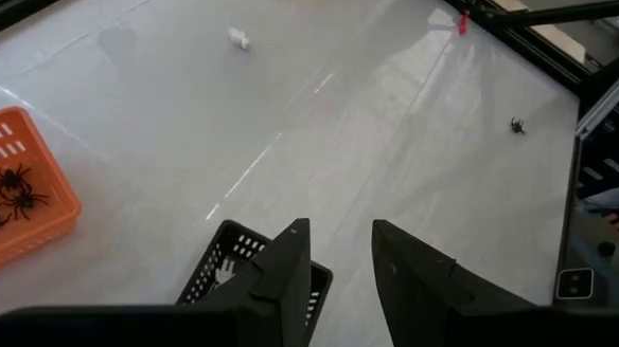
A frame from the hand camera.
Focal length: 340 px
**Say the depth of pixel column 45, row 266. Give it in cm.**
roughly 29.7 centimeters

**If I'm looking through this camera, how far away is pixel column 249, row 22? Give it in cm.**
roughly 48.3 centimeters

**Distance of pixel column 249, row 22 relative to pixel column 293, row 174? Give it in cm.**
roughly 23.6 centimeters

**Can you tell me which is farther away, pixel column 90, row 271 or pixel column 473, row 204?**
pixel column 473, row 204

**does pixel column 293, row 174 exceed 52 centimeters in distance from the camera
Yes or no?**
no

